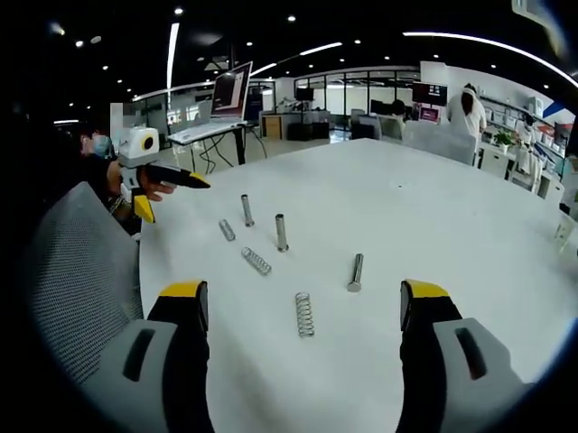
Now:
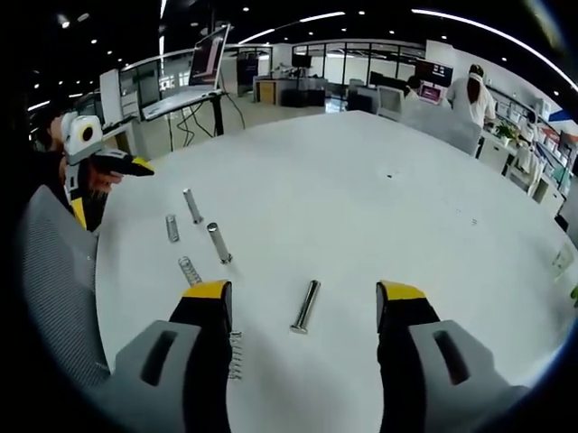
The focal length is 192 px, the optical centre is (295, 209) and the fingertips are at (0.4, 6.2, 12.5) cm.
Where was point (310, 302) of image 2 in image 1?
[359, 267]
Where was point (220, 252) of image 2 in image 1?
[281, 241]
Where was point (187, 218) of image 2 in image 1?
[239, 223]
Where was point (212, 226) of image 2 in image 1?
[279, 216]
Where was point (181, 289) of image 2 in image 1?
[247, 275]
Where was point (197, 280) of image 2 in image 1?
[264, 265]
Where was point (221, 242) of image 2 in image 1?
[283, 232]
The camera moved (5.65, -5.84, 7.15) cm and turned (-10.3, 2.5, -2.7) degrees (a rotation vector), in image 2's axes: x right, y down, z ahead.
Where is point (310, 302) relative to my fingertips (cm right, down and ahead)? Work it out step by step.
In image 1: (359, 267)
Lens distortion: small
Corrected for the turn = (359, 267) rotated by (10.3, -2.5, 2.7) degrees = (346, 233)
Parallax in y = 233 - 302 = -69 px
Pixels from centre = 233 - 209 = 24 px
Depth = (focal length * move down - pixels from centre * move ahead) / parallax = (192 * (-5.84) - 24 * 7.15) / (-69) = (-1121.28 - 171.6) / (-69) = -1292.88 / (-69) = 18.7 cm
Right of the camera ≈ 1.6 cm
Down from the camera ≈ 9.9 cm
From the fingertips = (right, down, depth) - fingertips = (1.6, 9.9, 18.7) - (0.4, 6.2, 12.5) = (1.2, 3.7, 6.2) cm
If I closed now, would that point be between the fingertips? no
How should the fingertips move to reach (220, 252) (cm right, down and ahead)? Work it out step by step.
In image 1: (281, 241)
Lens distortion: too large to triangulate
Depth by eye ≈ 21.1 cm
Right of the camera ≈ -8.8 cm
Down from the camera ≈ 5.1 cm
From the fingertips = (right, down, depth) - fingertips = (-8.8, 5.1, 21.1) - (0.4, 6.2, 12.5) = (-9.2, -1.1, 8.6) cm
If I closed now, would that point be between the fingertips? no
